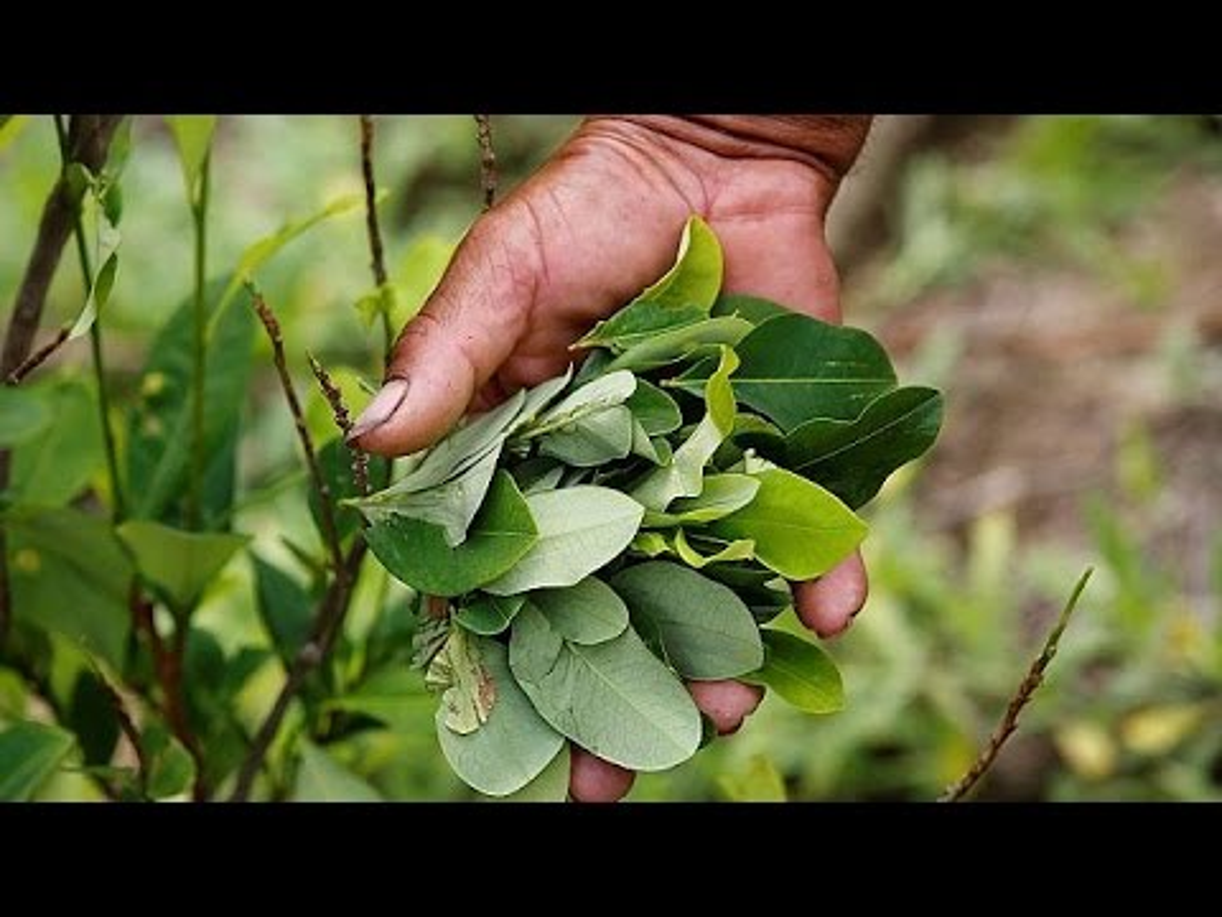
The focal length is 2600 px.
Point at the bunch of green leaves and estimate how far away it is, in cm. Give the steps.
Pixel: (645, 528)
Endpoints: (436, 722), (854, 329)
Apparent size = sqrt((854 - 436)**2 + (722 - 329)**2) = 574 px
Physical size ~ 14.5 cm
Distance = focal length * physical size / apparent size = 2600 * 14.5 / 574 = 65.7 cm
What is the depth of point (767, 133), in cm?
78.6
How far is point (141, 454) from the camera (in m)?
0.760
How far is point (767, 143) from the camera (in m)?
0.788
